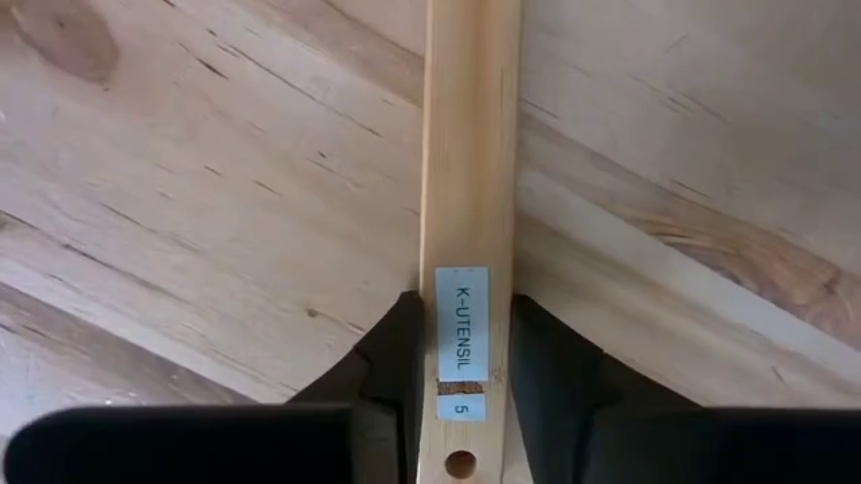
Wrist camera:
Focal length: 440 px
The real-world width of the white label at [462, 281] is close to 1.1 cm.
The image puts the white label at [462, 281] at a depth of 9.1 cm.
